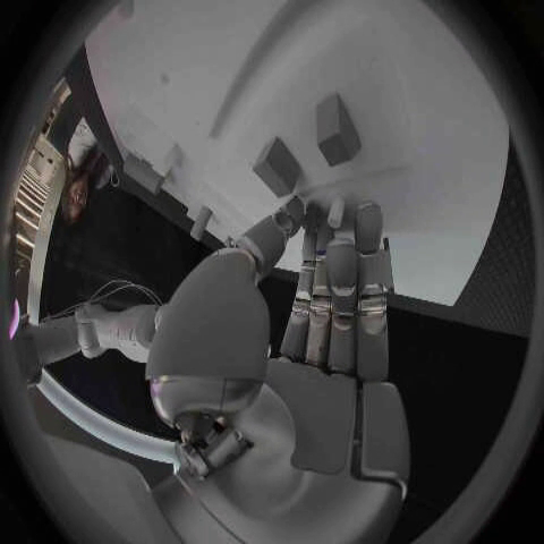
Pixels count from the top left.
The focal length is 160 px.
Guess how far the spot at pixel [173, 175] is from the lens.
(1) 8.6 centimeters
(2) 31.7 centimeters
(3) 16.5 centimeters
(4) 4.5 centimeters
3

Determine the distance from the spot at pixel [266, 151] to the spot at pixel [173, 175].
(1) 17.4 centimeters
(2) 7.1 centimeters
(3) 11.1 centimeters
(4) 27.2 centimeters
1

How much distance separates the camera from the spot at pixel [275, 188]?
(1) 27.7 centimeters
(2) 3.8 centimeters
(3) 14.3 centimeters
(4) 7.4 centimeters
4

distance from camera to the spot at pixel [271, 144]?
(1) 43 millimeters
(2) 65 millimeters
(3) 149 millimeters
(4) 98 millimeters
2

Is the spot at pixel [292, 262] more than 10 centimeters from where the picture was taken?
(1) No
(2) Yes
2

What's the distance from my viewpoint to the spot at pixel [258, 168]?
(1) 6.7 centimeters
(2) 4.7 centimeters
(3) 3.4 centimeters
1

